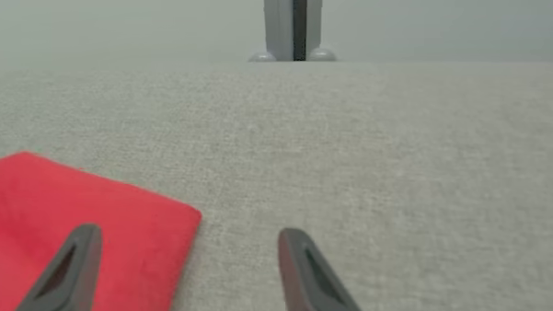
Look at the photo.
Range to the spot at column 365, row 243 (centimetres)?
17.8 cm

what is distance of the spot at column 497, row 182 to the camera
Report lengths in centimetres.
20.8 cm

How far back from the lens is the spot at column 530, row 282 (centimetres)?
16.3 cm

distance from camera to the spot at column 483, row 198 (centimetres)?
19.9 cm

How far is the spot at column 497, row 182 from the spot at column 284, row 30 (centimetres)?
46.6 cm

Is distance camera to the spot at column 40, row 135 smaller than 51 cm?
yes

